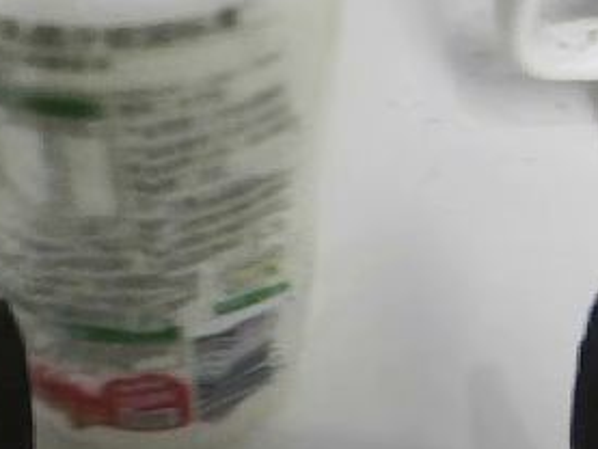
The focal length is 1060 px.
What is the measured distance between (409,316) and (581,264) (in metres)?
0.033

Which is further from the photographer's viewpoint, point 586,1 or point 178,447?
point 586,1

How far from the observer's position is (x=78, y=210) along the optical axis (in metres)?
0.113

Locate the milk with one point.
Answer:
[109, 72]

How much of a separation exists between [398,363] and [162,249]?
6.6 centimetres

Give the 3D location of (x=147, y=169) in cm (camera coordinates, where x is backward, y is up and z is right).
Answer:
(-10.7, 0.6, -1.5)

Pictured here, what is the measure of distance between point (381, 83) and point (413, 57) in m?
0.011

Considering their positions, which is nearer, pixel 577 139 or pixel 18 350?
pixel 18 350

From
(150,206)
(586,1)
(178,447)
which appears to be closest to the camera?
(150,206)

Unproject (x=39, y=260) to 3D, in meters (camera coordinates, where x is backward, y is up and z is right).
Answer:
(-0.124, -0.004, -0.030)

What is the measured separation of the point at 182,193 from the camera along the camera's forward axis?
11.0 cm

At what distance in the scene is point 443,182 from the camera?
196 mm

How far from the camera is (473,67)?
8.48 inches

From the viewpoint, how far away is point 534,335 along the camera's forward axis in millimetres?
177

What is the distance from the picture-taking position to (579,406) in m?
0.120

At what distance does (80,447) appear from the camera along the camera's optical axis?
0.530ft

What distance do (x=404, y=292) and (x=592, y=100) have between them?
0.208ft

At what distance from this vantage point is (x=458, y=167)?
0.198 m
